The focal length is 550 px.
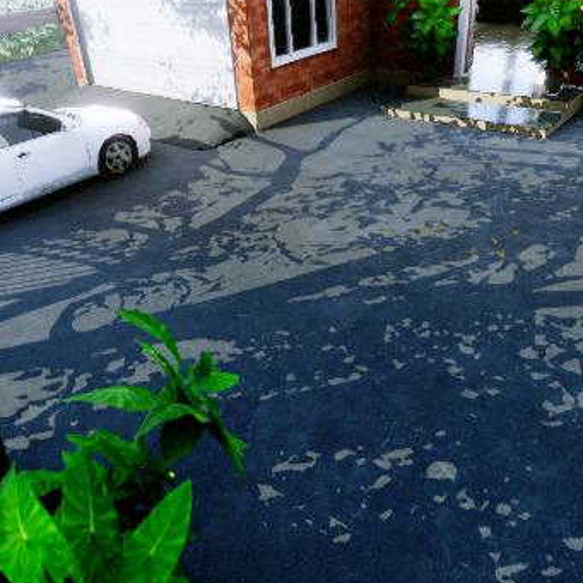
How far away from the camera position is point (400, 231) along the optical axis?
644cm

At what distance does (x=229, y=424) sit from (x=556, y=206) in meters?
4.95

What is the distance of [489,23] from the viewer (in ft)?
52.5

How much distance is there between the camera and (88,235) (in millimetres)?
6866

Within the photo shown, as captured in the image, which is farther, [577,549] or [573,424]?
[573,424]

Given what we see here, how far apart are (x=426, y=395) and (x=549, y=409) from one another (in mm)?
862

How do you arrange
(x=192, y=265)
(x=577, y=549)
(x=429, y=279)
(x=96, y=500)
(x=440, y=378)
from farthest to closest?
(x=192, y=265) > (x=429, y=279) > (x=440, y=378) > (x=577, y=549) > (x=96, y=500)

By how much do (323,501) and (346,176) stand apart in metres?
5.29

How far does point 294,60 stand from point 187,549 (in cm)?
898

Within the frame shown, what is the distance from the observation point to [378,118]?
10.1 metres

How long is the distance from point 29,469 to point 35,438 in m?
0.29

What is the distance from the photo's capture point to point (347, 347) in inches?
189

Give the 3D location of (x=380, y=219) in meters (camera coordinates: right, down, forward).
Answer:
(1.08, -0.91, 6.72)

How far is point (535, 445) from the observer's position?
3866mm

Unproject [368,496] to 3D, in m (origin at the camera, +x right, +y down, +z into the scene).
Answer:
(0.48, 1.29, 3.61)

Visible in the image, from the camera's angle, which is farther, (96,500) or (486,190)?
(486,190)

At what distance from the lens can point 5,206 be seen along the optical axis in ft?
23.5

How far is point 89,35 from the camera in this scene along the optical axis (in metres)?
12.0

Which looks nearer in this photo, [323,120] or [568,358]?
[568,358]

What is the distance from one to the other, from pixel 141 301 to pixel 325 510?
9.68 ft

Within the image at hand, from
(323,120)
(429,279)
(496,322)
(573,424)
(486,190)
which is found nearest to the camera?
(573,424)

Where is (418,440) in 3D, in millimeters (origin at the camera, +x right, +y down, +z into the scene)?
(876, 1022, 3951)

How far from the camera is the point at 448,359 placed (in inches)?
181
